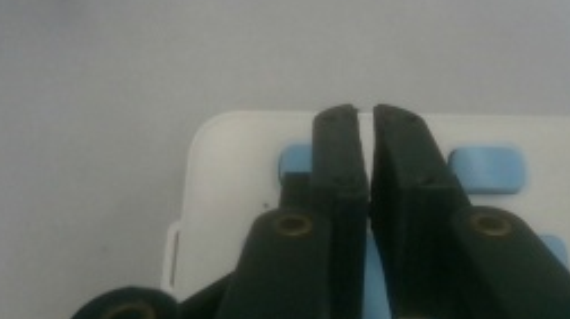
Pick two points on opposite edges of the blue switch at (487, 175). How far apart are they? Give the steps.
Actual span ≈ 1.2 cm
Opposite edges: (487, 145), (487, 193)
Apparent span = 193 − 145 = 48 px
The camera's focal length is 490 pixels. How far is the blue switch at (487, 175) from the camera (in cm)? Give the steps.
Distance = focal length × actual span / apparent span = 490 × 1.2 / 48 = 12.2 cm
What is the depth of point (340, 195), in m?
0.073
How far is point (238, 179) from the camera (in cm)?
12.0
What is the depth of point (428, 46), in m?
0.169
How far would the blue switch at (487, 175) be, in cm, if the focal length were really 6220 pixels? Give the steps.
Distance = focal length × actual span / apparent span = 6220 × 1.2 / 48 = 155.5 cm
